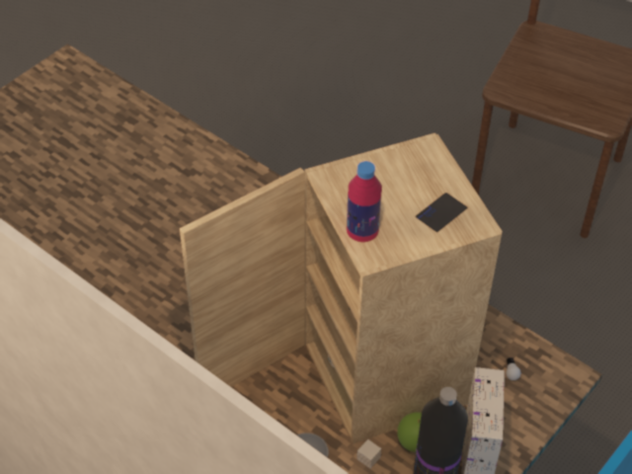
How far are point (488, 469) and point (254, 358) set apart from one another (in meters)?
0.55

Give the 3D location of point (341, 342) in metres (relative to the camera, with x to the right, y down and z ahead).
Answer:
(0.052, 0.217, 2.445)

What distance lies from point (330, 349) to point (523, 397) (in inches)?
17.33

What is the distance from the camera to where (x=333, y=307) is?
2333mm

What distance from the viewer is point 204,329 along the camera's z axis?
2335mm

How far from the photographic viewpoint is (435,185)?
2.18 meters

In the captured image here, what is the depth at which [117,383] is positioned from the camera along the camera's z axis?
2148mm

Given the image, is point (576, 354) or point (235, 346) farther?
point (576, 354)

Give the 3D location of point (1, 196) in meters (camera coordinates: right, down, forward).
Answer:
(-0.768, -0.100, 2.901)

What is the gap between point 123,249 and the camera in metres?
2.79

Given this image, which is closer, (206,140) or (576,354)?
(206,140)

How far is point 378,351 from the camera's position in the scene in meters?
2.23

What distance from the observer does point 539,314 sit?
11.902ft

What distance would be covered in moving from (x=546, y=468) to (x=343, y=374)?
3.677ft

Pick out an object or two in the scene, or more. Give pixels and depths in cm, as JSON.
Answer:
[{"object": "card", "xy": [441, 212], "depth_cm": 213.4}]

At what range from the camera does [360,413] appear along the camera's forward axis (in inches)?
93.47

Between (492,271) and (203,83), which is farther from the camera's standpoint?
(203,83)

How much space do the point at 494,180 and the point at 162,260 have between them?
1574 millimetres
